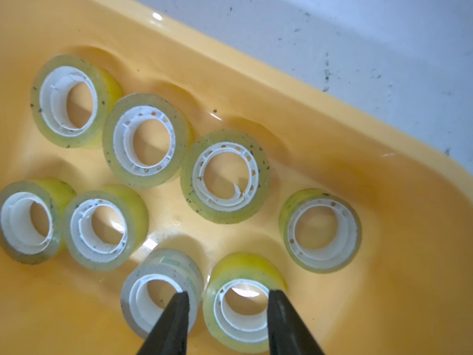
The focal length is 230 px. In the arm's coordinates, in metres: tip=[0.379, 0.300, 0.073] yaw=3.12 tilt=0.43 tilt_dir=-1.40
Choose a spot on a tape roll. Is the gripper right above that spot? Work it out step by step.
Tape roll: at (26, 246)
Spot straight below the gripper: (232, 264)
Gap right in the image: about -0.128 m
Gap up in the image: about 0.005 m
Image right, in the arm's axes = (cos(yaw), sin(yaw)) = (cos(3.12), sin(3.12)) = (-1.000, 0.022)
Image up, in the arm's axes = (-sin(yaw), cos(yaw)) = (-0.022, -1.000)
Move = gap right * image right + gap up * image up = -0.128 * (-1.000, 0.022) + 0.005 * (-0.022, -1.000) = (0.128, -0.008) m
New position = tip + move = (0.379, 0.300) + (0.128, -0.008) = (0.507, 0.292) m
Length of the move = sqrt(0.128^2 + (-0.008)^2) = 0.128 m
Lined up (within 0.02 m)? 0.128 >= 0.02, so no
